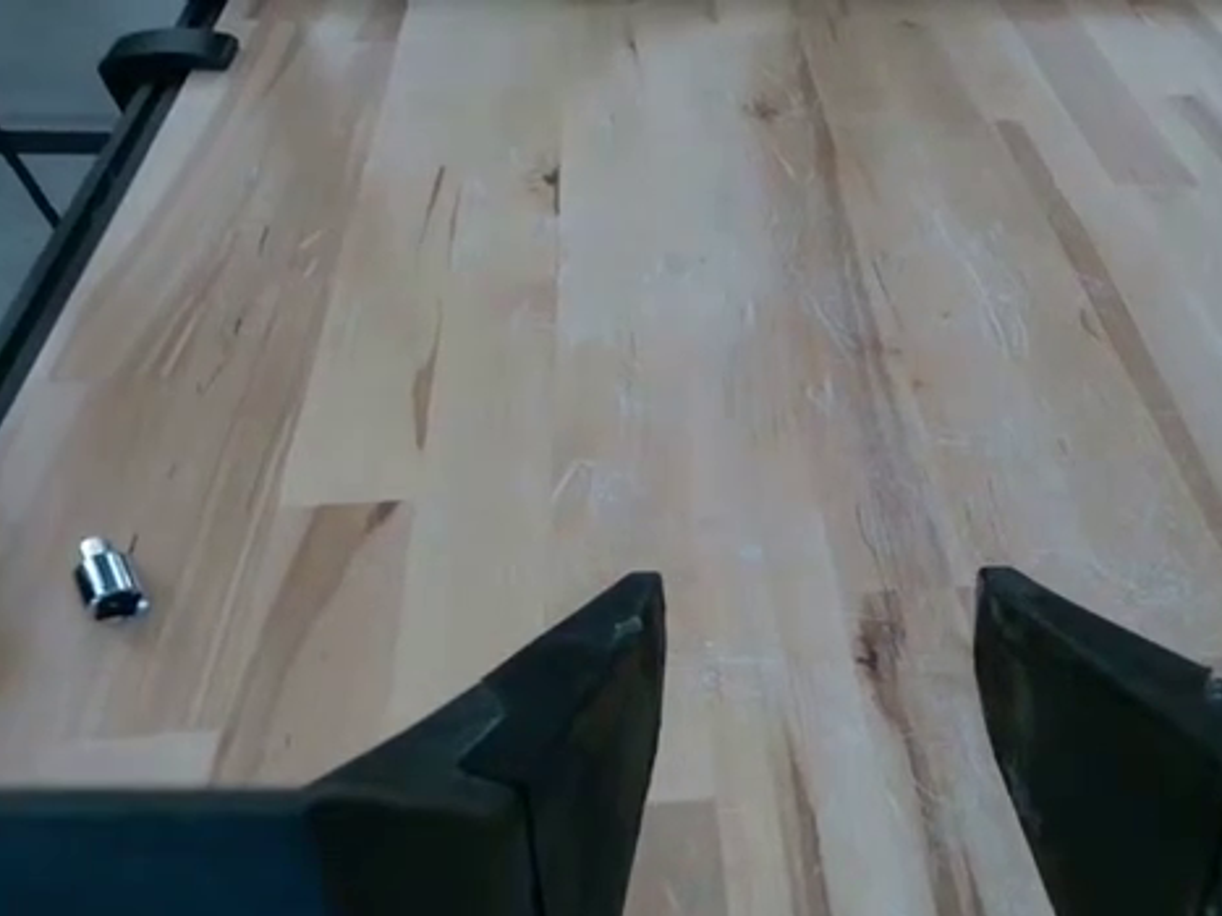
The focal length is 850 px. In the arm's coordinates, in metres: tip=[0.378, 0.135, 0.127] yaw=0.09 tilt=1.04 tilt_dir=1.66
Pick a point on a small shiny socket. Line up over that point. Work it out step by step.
Small shiny socket: pixel (108, 587)
Where the gripper would land: (770, 886)
Error right in the image ≈ -0.191 m
Error up in the image ≈ 0.072 m
Image right, in the arm's axes = (cos(yaw), sin(yaw)) = (cos(0.09), sin(0.09)) = (0.996, 0.090)
Image up, in the arm's axes = (-sin(yaw), cos(yaw)) = (-0.090, 0.996)
Move = error right × image right + error up × image up = -0.191 × (0.996, 0.090) + 0.072 × (-0.090, 0.996) = (-0.197, 0.055) m
Goal = tip + move = (0.378, 0.135) + (-0.197, 0.055) = (0.181, 0.190) m
Length of the move = √((-0.197)² + 0.055²) = 0.205 m
Lined up already (within 0.02 m)? 0.205 ≥ 0.02, so no
